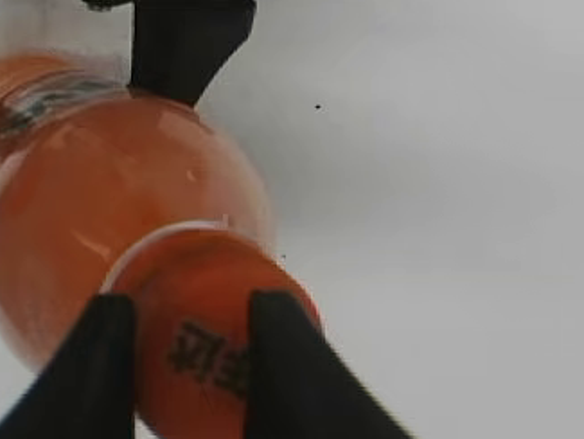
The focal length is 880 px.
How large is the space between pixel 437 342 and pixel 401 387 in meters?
0.027

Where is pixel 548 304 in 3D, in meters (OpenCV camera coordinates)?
(0.122, 0.041, 0.443)

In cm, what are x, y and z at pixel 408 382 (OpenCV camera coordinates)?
(5.3, 7.5, 42.2)

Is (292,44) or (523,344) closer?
(292,44)

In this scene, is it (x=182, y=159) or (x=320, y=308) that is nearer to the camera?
(x=182, y=159)

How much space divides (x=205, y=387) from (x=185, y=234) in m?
0.023

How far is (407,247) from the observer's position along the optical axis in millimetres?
408

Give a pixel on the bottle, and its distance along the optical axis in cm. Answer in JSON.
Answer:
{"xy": [92, 215], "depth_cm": 14.0}

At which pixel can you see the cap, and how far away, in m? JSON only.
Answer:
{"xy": [200, 376], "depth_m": 0.113}

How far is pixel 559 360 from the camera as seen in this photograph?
0.452 meters

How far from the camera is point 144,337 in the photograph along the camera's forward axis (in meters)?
0.113

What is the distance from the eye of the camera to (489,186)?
1.369 ft

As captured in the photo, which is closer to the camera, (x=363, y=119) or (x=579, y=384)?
(x=363, y=119)

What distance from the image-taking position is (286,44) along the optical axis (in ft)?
1.201

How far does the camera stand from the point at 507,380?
44.2 cm

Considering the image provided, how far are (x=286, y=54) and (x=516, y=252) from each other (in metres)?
0.150

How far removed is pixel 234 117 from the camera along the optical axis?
1.194ft

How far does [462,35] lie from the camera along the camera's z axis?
15.59 inches
